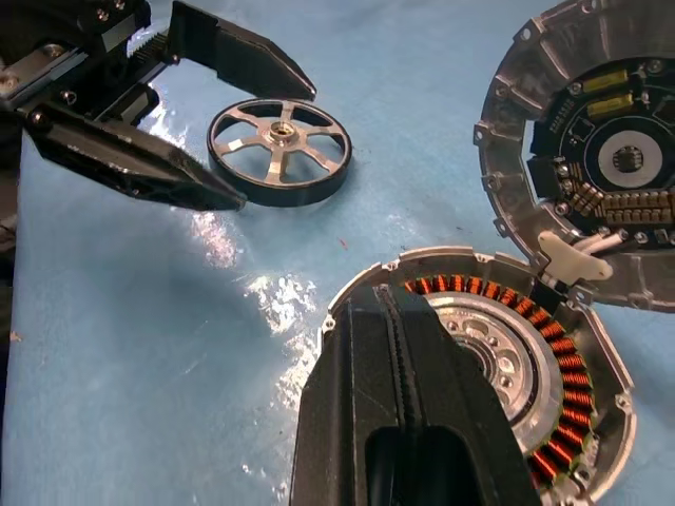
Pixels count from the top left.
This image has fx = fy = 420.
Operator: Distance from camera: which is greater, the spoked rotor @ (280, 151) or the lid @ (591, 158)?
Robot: the spoked rotor
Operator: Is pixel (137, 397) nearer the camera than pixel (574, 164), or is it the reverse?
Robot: pixel (574, 164)
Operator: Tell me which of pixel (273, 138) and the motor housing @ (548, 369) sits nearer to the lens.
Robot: the motor housing @ (548, 369)
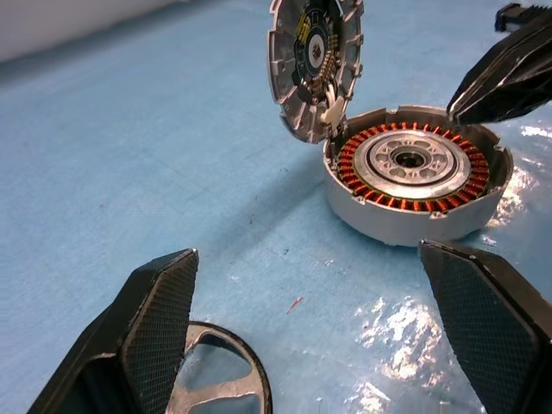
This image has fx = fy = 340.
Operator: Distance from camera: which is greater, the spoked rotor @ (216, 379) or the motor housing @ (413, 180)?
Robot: the motor housing
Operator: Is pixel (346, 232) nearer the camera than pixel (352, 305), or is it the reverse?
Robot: pixel (352, 305)
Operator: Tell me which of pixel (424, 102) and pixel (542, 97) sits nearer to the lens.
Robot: pixel (542, 97)
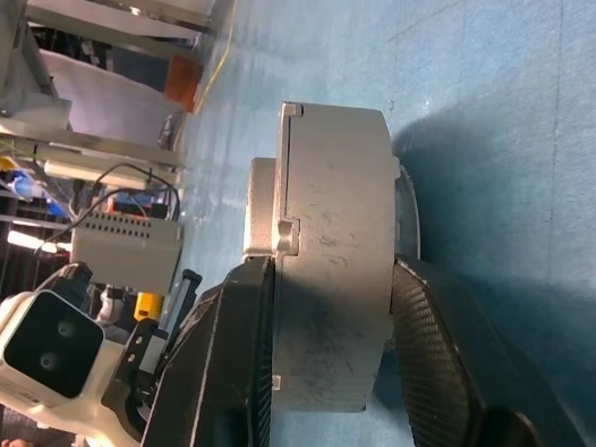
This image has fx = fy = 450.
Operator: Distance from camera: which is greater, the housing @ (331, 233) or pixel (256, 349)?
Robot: the housing @ (331, 233)
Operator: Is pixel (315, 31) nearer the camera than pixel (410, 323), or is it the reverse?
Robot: pixel (410, 323)
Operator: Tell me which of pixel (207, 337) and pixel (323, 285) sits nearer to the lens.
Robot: pixel (207, 337)
